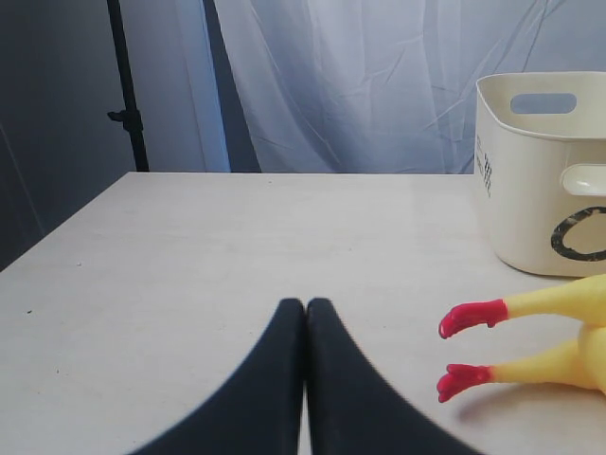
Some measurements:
Does the yellow rubber chicken appear on the right-hand side relative to the gripper? Reply YES or NO. Answer: YES.
what is distance of the yellow rubber chicken to the camera
[cm] Answer: Roughly 31.7 cm.
In its own camera frame, must the tool tip rise or drop to point straight at the yellow rubber chicken? Answer: Move the hand down.
